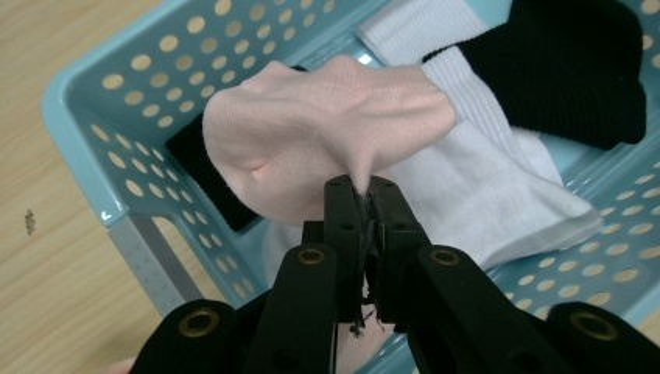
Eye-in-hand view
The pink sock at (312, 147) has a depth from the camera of 12.7 centimetres.
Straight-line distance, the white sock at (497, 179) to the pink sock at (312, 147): 11.1 centimetres.
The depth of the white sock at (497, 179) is 18.0 centimetres.
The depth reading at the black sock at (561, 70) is 19.4 centimetres.
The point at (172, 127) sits 19.9 centimetres from the camera.
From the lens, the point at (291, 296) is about 6.0 centimetres away.
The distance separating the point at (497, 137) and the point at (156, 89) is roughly 18.5 centimetres.
